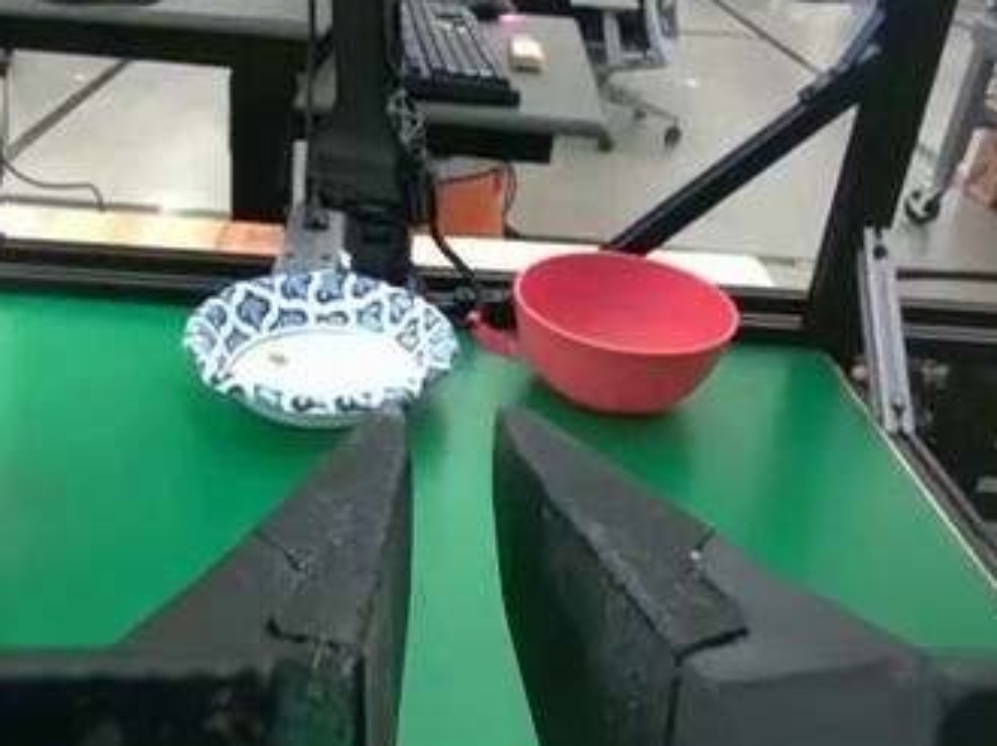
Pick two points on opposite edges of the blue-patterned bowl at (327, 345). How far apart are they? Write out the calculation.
Real span ≈ 18.5 cm
Opposite edges: (185, 350), (457, 350)
Apparent span = 457 - 185 = 272 px
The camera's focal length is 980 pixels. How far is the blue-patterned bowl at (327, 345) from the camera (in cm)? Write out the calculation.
Distance = focal length * real span / apparent span = 980 * 18.5 / 272 = 66.7 cm
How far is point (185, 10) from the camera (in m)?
1.168
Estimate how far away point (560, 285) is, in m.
0.744
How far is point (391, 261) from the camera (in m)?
0.775
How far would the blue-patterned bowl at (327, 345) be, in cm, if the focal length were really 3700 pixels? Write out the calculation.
Distance = focal length * real span / apparent span = 3700 * 18.5 / 272 = 251.7 cm
